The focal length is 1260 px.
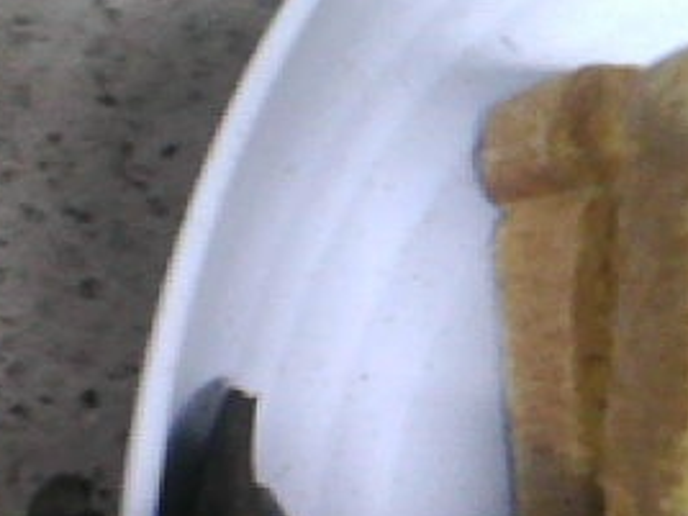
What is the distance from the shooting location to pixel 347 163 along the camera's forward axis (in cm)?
15.4

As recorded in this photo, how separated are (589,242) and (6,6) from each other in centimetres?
7.6

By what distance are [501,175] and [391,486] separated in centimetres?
4.2

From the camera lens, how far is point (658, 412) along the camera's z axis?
140 millimetres

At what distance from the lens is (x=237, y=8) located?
16.0 cm

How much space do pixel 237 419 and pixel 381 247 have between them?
0.04m

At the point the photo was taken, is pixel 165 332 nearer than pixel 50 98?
Yes

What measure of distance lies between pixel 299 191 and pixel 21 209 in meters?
0.03

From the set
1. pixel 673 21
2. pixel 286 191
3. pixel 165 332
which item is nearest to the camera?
pixel 165 332

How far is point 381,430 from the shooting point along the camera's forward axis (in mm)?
159

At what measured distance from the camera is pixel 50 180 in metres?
0.15

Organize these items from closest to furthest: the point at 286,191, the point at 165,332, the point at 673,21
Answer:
the point at 165,332
the point at 286,191
the point at 673,21

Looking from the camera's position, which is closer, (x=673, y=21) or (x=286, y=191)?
(x=286, y=191)

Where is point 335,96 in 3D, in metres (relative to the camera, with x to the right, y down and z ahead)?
(-0.001, -0.019, 0.149)

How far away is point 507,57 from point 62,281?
64 millimetres

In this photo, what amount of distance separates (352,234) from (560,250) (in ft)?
0.08

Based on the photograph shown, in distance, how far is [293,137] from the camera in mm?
144

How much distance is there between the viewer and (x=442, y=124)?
0.16 metres

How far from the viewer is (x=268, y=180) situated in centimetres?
14.2

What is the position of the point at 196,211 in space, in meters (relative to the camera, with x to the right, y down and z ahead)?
(-0.014, -0.005, 0.122)

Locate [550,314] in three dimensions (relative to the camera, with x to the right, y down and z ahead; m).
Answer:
(0.025, 0.007, 0.161)

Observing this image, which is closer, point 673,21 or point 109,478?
point 109,478

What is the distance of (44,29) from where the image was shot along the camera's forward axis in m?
0.15
